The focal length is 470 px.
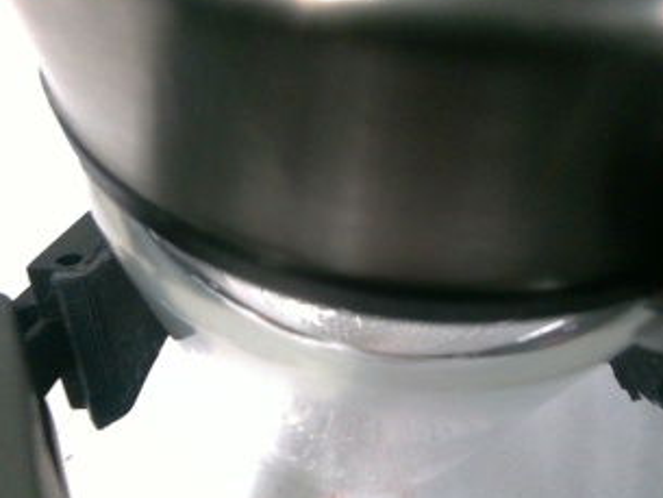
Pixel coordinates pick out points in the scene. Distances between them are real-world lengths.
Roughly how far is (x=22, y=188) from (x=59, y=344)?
0.18m

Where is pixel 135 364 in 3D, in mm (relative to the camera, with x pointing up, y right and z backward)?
(-21, -36, -87)

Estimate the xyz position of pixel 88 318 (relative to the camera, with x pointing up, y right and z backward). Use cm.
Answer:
(-1.1, -3.9, -7.5)

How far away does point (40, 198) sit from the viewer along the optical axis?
215 millimetres

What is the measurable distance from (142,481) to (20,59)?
0.809 feet

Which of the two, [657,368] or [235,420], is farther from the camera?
[235,420]

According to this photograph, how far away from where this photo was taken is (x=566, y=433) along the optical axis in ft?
0.54

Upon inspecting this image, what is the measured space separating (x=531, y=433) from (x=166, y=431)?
0.13 m

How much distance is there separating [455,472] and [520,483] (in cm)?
2.2

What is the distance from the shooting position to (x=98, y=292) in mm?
76

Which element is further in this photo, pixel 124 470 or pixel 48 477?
pixel 124 470

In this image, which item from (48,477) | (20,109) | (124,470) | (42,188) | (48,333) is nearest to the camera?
(48,477)

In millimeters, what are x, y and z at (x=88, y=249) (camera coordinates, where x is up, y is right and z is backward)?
(0, -41, -80)

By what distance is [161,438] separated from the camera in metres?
0.16

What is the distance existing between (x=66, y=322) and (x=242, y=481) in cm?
10.2

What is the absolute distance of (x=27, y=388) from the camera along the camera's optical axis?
0.06 metres

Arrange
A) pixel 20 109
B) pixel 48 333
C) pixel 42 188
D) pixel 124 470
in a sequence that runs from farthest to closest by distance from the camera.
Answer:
1. pixel 20 109
2. pixel 42 188
3. pixel 124 470
4. pixel 48 333

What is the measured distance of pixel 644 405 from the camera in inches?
6.75

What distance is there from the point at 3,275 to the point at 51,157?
66 millimetres

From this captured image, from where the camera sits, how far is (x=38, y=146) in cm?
23.3

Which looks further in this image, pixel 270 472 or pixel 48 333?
pixel 270 472

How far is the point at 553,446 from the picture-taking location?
0.16m

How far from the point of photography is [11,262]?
19.6 centimetres
